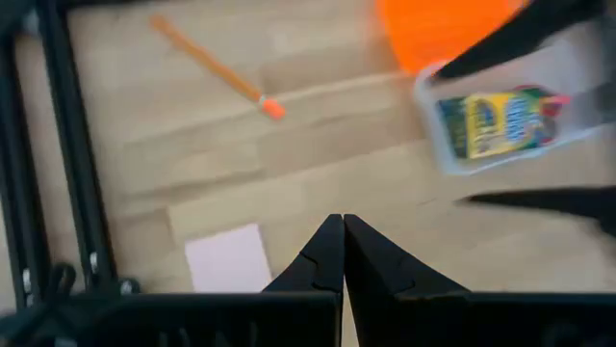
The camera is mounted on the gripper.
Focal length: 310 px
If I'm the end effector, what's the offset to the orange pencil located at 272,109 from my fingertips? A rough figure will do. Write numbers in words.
Left by five centimetres, up by zero centimetres, forward by twenty-seven centimetres.
